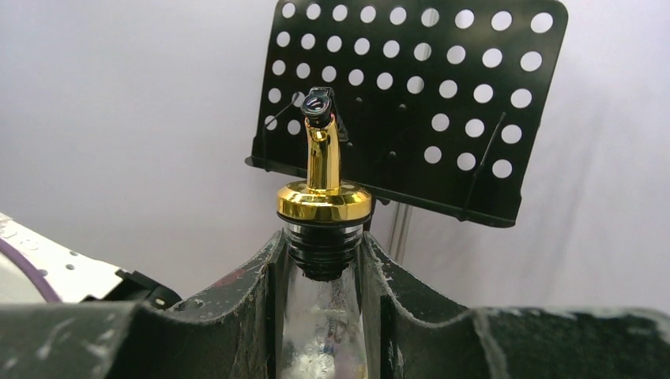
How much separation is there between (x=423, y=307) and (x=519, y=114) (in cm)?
40.6

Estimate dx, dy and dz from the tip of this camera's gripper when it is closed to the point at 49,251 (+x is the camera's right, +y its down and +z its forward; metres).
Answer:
(-0.227, 0.028, 0.124)

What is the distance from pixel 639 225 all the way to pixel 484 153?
20.8cm

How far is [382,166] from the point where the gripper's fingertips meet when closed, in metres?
0.344

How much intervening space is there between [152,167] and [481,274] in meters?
0.633

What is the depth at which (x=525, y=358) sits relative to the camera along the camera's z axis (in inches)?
1.23

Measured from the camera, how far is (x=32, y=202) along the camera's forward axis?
22.09 inches

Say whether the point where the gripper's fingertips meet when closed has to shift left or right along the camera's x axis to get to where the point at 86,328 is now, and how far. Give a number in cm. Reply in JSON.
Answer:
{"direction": "left", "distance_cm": 2.0}

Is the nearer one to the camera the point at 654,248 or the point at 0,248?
the point at 0,248

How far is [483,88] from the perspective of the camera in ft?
1.375

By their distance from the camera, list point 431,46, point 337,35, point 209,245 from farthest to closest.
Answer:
1. point 209,245
2. point 337,35
3. point 431,46

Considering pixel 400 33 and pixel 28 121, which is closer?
pixel 400 33

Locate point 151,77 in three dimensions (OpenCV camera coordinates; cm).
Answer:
(-31.2, -19.3, 57.4)

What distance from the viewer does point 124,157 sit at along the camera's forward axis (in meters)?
0.592

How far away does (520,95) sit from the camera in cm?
40.3

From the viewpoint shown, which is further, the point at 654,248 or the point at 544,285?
the point at 544,285

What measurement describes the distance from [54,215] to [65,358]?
28.04 inches

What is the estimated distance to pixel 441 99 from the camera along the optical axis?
44.1cm

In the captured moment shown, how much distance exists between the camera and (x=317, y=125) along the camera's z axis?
116mm

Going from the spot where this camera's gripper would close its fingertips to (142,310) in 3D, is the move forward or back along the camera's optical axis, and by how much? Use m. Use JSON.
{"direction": "back", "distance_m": 0.115}

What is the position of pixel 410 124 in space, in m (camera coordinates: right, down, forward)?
(0.101, -0.091, 0.460)

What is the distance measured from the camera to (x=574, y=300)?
1.576ft

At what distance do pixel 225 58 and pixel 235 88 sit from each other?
55 mm

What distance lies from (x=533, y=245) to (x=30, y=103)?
0.823 m

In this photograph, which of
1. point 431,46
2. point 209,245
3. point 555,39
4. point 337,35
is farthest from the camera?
point 209,245

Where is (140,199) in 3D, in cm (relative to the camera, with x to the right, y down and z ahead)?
(-35.6, 1.4, 62.0)

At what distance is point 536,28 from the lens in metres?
0.390
